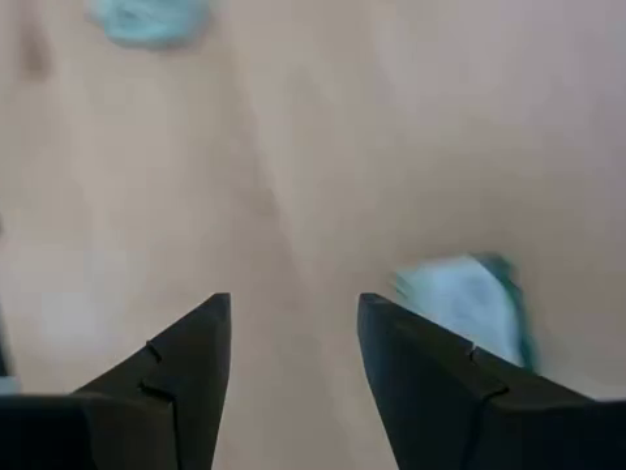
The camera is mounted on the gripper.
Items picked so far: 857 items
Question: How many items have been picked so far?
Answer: So far, 857 items have been picked.

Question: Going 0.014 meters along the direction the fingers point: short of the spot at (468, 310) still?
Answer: Yes

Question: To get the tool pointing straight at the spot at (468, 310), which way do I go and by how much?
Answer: 0.060 meters right / 0.015 meters down

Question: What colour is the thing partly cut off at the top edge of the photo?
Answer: Light blue-green

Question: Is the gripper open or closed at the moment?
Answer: The gripper is open.

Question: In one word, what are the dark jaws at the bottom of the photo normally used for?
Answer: Gripping

